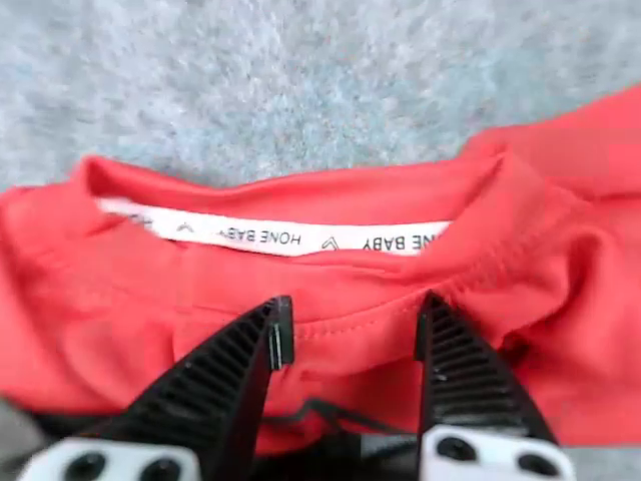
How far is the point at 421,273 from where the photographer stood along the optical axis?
13.8 centimetres

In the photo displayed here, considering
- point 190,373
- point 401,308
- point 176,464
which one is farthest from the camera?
point 401,308

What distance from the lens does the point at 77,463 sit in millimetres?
71

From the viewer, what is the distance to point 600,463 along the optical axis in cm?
15.8

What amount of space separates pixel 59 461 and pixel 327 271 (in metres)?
0.087

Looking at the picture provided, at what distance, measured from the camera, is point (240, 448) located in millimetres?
93

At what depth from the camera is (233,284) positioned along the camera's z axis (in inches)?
5.67

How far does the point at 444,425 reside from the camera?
0.269ft

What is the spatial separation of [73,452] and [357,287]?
8.7 centimetres

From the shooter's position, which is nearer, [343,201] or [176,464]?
[176,464]

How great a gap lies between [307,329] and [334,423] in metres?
0.032

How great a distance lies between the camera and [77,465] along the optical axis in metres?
0.071

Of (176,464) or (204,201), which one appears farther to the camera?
(204,201)

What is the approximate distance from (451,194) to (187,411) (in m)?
0.097

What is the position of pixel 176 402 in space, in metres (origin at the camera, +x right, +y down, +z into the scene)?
(-0.026, 0.033, 0.089)

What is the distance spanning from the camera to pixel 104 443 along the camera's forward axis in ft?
0.246

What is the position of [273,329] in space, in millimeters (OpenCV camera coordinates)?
(-9, 24, 117)
